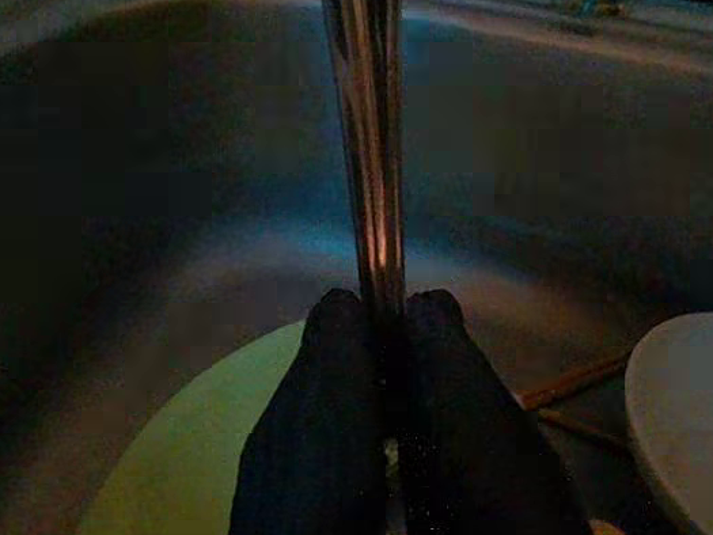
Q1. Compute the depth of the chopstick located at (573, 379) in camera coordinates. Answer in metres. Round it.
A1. Approx. 0.33 m

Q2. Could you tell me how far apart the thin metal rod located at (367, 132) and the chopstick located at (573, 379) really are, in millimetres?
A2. Approx. 295 mm

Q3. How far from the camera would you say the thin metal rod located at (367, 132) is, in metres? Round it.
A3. Approx. 0.08 m

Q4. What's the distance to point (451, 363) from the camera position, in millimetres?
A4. Approx. 75 mm

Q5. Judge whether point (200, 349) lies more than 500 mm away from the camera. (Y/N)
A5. N

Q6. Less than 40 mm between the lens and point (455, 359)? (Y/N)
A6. N

